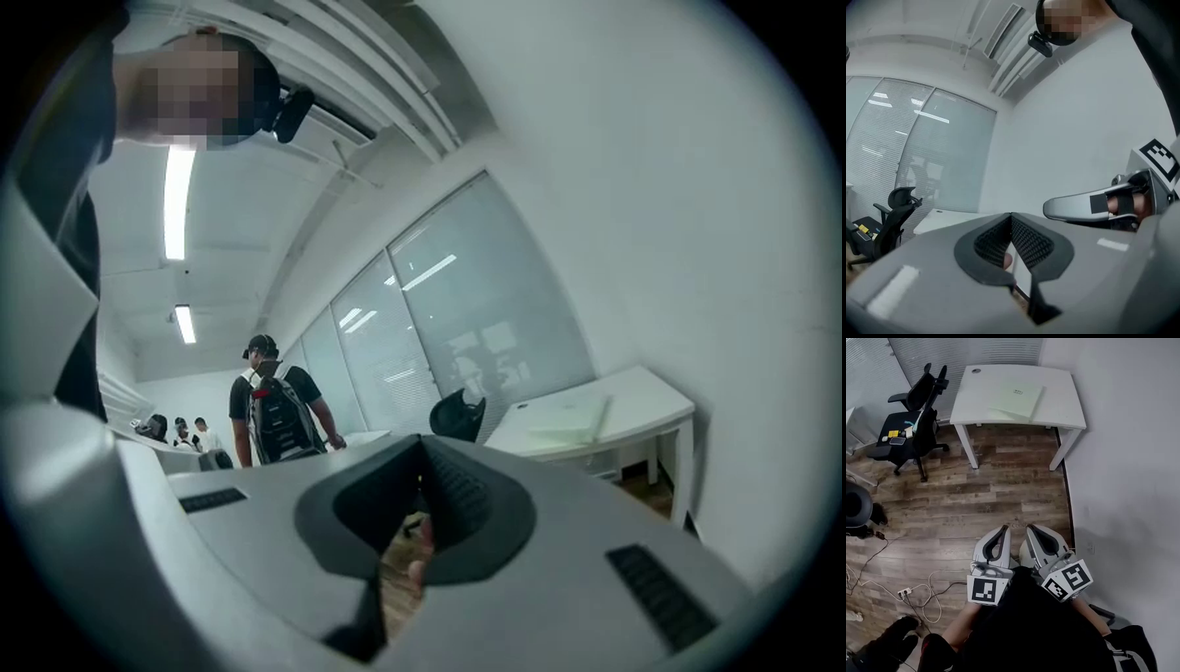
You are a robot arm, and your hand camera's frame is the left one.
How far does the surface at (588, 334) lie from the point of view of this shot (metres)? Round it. Roughly 1.0 metres.
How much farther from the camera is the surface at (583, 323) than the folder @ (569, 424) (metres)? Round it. Around 0.4 metres, I think.
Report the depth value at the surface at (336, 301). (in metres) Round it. 2.3 metres from the camera.
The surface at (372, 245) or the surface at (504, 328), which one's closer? The surface at (504, 328), I think.
